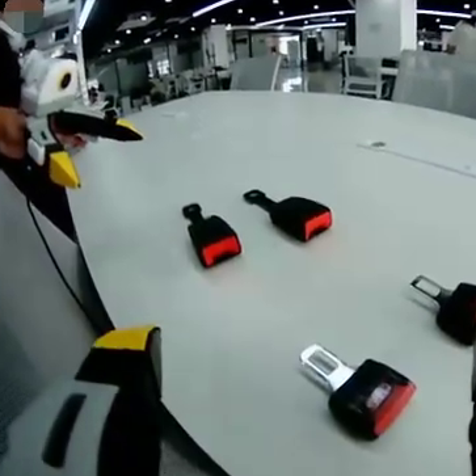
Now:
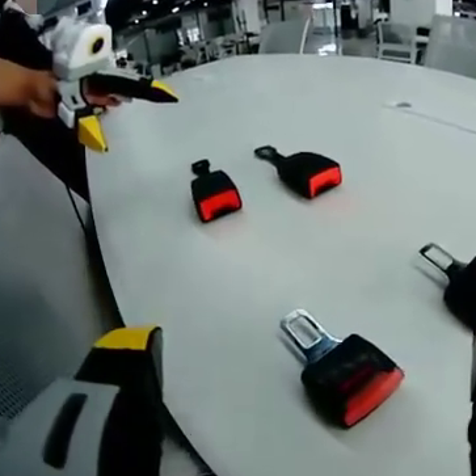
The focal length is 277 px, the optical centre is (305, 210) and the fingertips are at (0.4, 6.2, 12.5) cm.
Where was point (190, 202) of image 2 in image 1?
[189, 248]
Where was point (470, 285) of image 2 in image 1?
[457, 307]
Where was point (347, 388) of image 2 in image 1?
[371, 405]
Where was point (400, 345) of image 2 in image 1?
[405, 365]
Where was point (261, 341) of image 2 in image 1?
[281, 376]
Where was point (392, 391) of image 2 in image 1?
[408, 403]
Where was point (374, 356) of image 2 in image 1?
[390, 373]
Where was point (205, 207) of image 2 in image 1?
[207, 253]
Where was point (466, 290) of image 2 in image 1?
[454, 312]
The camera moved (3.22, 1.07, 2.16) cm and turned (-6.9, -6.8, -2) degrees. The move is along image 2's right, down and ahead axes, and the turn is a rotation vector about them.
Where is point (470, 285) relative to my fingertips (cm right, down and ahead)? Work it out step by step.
Same point in image 1: (457, 307)
Lens distortion: too large to triangulate
Estimated depth ≈ 17.1 cm
Right of the camera ≈ 12.0 cm
Down from the camera ≈ 5.4 cm
Offset = (right, down, depth) − fingertips = (12.0, 5.4, 17.1) − (0.4, 6.2, 12.5) = (11.6, -0.8, 4.6) cm
Would closing now pinch that exact spot? no
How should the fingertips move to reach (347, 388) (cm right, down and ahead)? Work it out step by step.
Same point in image 1: (371, 405)
Lens distortion: too large to triangulate
Estimated depth ≈ 12.6 cm
Right of the camera ≈ 2.3 cm
Down from the camera ≈ 9.6 cm
Offset = (right, down, depth) − fingertips = (2.3, 9.6, 12.6) − (0.4, 6.2, 12.5) = (1.9, 3.4, 0.1) cm
Would closing now pinch that exact spot? no
